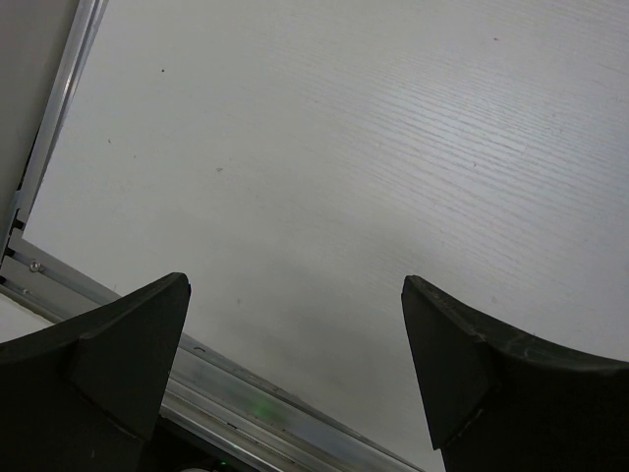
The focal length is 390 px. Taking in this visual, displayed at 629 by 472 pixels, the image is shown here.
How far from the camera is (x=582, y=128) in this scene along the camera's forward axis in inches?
9.73

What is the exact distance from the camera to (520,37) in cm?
25.4

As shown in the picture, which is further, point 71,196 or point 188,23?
point 71,196

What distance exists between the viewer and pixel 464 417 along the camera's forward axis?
90 millimetres

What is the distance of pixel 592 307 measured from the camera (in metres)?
0.25

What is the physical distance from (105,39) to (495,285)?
1.207ft

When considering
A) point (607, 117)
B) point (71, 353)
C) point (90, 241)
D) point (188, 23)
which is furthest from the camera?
point (90, 241)

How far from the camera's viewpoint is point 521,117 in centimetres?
25.5

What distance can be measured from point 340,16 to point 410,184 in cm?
13.4

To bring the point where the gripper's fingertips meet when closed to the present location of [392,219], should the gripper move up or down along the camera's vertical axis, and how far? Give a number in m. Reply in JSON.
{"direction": "up", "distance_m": 0.031}

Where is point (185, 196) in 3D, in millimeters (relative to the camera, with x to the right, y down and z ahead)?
(-99, -35, 312)

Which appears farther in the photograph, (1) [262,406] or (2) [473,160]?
(1) [262,406]

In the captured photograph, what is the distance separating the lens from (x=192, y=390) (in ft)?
1.10

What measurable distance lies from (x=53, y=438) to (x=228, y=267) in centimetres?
23.3

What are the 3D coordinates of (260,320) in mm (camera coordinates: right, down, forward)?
(-36, 62, 301)

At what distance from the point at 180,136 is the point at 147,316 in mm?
232

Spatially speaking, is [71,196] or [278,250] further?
[71,196]

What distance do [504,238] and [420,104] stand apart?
0.11 metres

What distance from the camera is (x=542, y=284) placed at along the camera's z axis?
25.5 centimetres

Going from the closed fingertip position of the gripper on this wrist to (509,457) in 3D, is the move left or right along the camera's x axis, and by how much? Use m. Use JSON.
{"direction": "right", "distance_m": 0.044}

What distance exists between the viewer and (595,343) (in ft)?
0.81

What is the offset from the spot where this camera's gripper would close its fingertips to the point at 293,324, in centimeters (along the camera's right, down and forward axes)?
(-0.5, 4.8, 14.5)

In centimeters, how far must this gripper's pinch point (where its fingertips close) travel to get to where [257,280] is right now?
15.5

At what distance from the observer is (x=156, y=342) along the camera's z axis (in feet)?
0.39

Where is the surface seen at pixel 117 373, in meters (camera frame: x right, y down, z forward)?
(-0.048, 0.034, 0.097)

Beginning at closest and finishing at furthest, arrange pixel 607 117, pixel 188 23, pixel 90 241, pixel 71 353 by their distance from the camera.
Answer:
pixel 71 353
pixel 607 117
pixel 188 23
pixel 90 241

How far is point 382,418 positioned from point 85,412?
0.24 m
